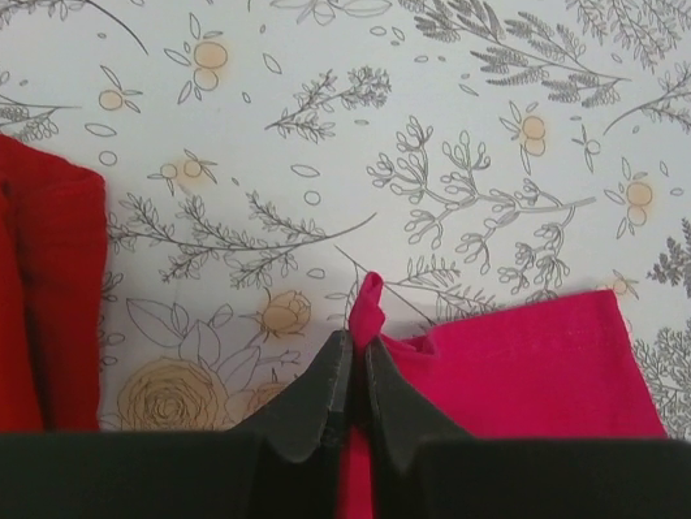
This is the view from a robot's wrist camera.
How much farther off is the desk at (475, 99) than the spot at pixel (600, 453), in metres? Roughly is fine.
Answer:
About 0.19 m.
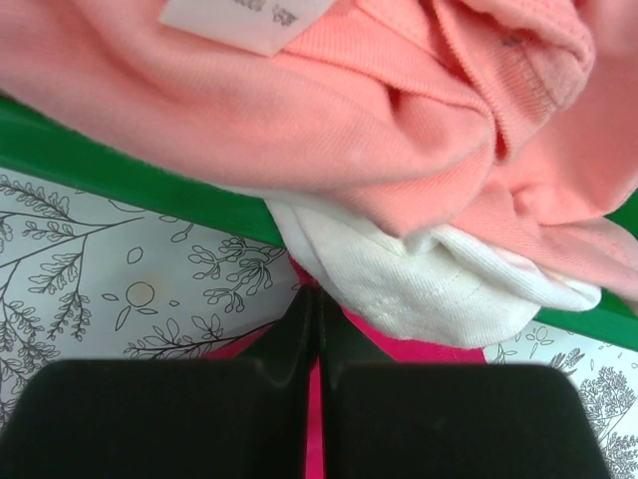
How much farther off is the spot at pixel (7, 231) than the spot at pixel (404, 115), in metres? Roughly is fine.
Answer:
About 0.04 m.
